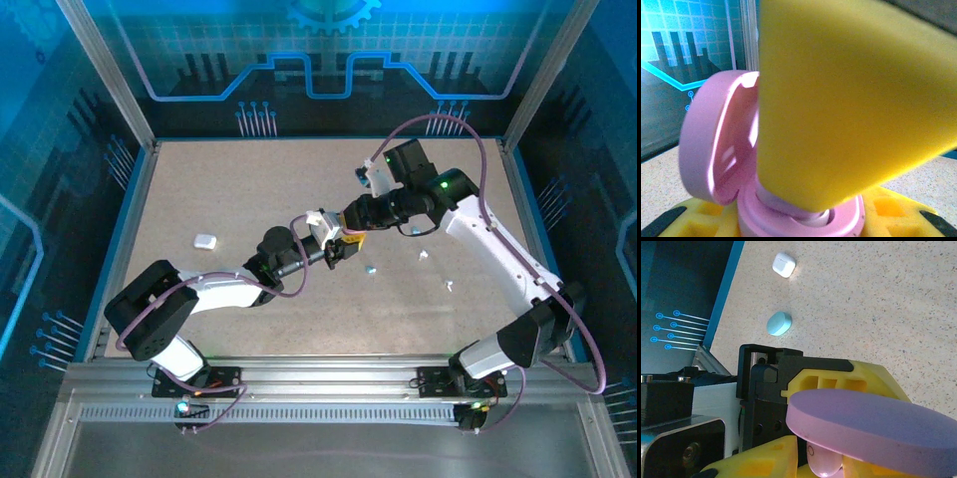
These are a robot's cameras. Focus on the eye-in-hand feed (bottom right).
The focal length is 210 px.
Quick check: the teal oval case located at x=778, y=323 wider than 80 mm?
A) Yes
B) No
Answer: B
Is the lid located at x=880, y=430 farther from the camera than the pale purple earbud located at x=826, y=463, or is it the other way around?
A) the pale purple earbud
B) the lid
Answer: A
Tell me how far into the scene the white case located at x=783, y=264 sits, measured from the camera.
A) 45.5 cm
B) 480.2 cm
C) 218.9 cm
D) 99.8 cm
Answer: A
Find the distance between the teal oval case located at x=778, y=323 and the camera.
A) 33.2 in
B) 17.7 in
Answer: B
